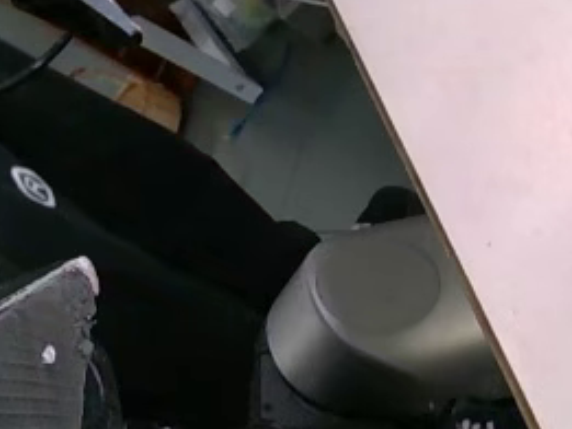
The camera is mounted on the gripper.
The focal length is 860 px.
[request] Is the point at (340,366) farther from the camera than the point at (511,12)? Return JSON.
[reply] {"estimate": true}
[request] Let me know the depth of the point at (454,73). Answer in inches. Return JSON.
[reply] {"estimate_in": 12.0}
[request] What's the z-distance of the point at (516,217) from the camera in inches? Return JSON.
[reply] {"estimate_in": 10.3}
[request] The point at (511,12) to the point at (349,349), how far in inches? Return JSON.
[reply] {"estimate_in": 6.9}
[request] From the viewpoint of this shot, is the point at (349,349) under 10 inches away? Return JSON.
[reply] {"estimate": false}
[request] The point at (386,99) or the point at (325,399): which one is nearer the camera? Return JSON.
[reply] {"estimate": "point at (386,99)"}
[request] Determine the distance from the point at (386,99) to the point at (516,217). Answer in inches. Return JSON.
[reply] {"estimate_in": 3.6}
